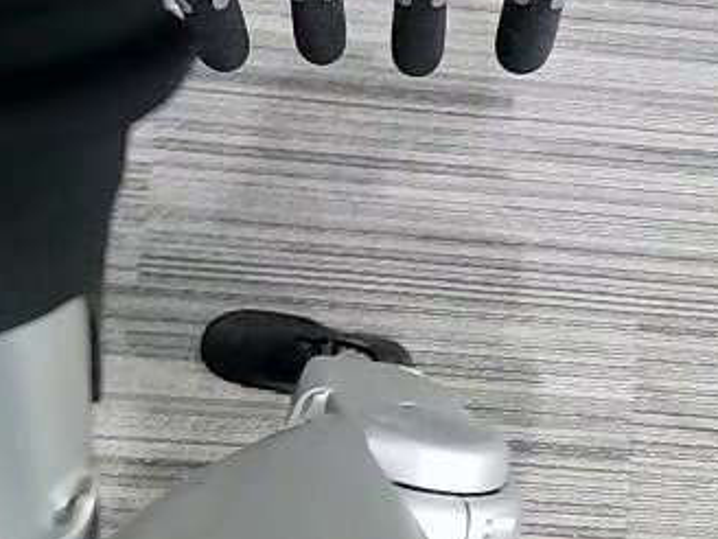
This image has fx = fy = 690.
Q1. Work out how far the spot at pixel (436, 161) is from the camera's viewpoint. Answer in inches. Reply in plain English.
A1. The spot at pixel (436, 161) appears at a camera distance of 24 inches.

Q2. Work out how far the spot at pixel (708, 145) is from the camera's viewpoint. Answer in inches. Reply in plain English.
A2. The spot at pixel (708, 145) appears at a camera distance of 24 inches.

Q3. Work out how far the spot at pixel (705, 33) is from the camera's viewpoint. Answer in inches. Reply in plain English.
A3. The spot at pixel (705, 33) appears at a camera distance of 24 inches.

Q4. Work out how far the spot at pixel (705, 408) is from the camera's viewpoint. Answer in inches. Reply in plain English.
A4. The spot at pixel (705, 408) appears at a camera distance of 24 inches.

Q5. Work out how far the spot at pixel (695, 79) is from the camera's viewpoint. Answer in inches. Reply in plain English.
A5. The spot at pixel (695, 79) appears at a camera distance of 24 inches.

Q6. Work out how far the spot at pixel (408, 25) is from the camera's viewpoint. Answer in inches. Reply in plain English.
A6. The spot at pixel (408, 25) appears at a camera distance of 7 inches.

